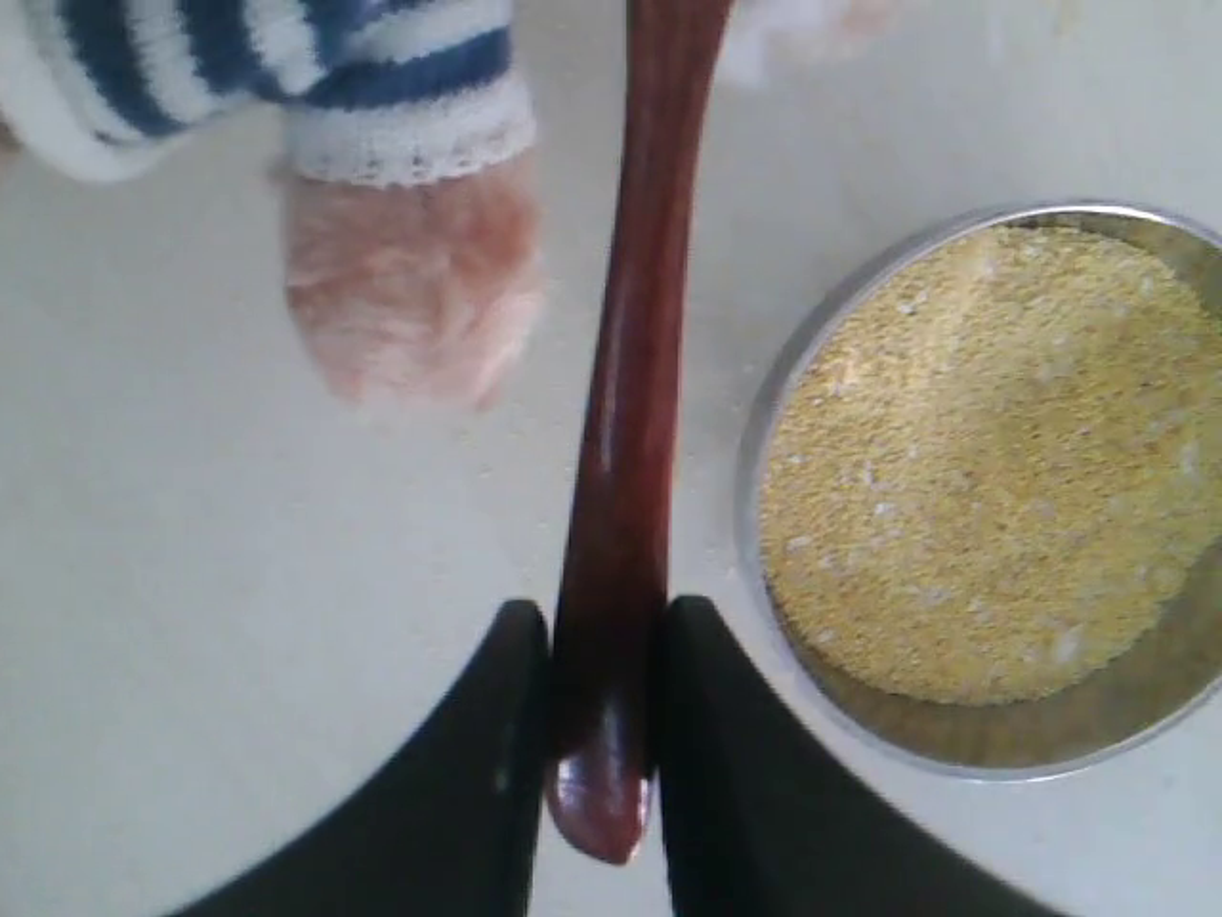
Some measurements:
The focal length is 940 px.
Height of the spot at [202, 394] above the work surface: 0.0 cm
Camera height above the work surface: 26.2 cm
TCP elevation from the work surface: 15.2 cm
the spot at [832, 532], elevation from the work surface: 4.6 cm
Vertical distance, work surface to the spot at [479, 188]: 8.9 cm
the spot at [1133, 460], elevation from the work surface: 4.2 cm
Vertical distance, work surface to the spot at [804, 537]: 4.7 cm
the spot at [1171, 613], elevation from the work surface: 4.7 cm
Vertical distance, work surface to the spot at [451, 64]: 9.2 cm
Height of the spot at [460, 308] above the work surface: 9.5 cm
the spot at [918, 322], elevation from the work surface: 4.8 cm
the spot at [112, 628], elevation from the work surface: 0.0 cm
